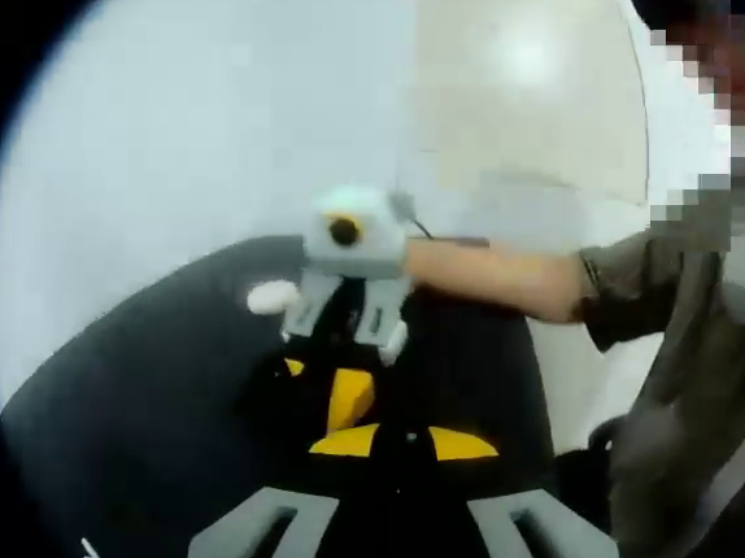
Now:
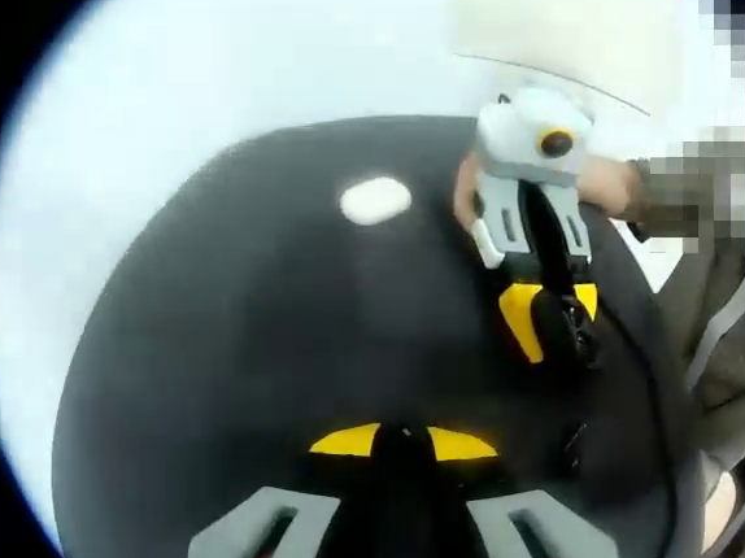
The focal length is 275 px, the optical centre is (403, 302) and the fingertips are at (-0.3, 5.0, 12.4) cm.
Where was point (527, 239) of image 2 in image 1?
[315, 325]
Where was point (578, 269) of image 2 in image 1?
[367, 358]
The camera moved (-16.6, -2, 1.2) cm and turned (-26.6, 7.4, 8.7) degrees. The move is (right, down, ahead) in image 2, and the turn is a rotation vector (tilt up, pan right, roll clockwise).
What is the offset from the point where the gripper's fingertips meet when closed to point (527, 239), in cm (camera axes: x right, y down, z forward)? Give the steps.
In image 1: (315, 325)
Lens distortion: small
Without the rotation = (315, 325) rotated by (26.6, -7.4, -8.7) degrees = (261, 208)
Shift in x = 261 - 527 = -266 px
Pixels from centre = 261 - 403 = -142 px
Depth = (focal length * move right - pixels from centre * move ahead) / shift = (275 * (-16.6) - (-142) * 1.2) / (-266) = (-4565 - (-170.4)) / (-266) = -4394.6 / (-266) = 16.5 cm
Right of the camera: about 8.2 cm
Down from the camera: about -4.2 cm
From the fingertips = (right, down, depth) - fingertips = (8.2, -4.2, 16.5) - (-0.3, 5.0, 12.4) = (8.5, -9.2, 4.1) cm
Between the fingers? no
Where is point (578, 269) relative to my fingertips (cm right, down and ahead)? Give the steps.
In image 1: (367, 358)
Lens distortion: too large to triangulate
Depth by eye: about 15.6 cm
Right of the camera: about 11.6 cm
Down from the camera: about -2.2 cm
From the fingertips = (right, down, depth) - fingertips = (11.6, -2.2, 15.6) - (-0.3, 5.0, 12.4) = (11.9, -7.2, 3.2) cm
Between the fingers? no
